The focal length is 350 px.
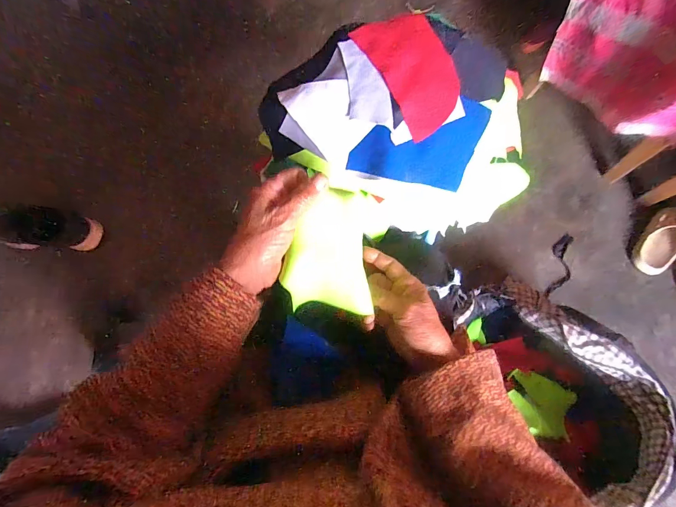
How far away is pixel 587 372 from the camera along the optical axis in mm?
706

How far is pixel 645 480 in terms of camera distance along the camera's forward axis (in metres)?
0.552

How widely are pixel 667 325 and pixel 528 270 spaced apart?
1.081ft

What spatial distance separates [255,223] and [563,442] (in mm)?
814

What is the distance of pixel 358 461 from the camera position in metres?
0.297

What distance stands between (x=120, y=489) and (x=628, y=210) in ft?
3.816

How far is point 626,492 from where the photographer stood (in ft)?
1.825

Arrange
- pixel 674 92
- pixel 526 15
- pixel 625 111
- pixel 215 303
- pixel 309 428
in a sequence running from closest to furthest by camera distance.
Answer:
pixel 215 303 → pixel 309 428 → pixel 674 92 → pixel 625 111 → pixel 526 15

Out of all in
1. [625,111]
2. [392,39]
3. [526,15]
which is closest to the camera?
[392,39]

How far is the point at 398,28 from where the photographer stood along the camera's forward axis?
42.5cm

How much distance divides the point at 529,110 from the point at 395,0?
0.598m

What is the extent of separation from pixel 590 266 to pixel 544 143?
0.412m

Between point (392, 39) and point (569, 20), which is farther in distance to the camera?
point (569, 20)

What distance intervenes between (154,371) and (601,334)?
0.744 m

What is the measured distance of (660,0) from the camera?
2.300 ft

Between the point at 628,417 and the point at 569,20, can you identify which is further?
the point at 569,20

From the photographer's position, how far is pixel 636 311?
85.2cm

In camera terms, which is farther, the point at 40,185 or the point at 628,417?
the point at 40,185

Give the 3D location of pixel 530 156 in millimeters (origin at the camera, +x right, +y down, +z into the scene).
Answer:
(587, -295, 1082)

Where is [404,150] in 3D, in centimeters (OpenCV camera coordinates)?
(7.9, -12.2, 42.3)

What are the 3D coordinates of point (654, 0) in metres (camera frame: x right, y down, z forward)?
(0.627, -0.502, 0.707)

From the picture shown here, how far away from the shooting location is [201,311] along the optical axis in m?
0.286

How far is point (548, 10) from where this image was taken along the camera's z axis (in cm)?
104.5
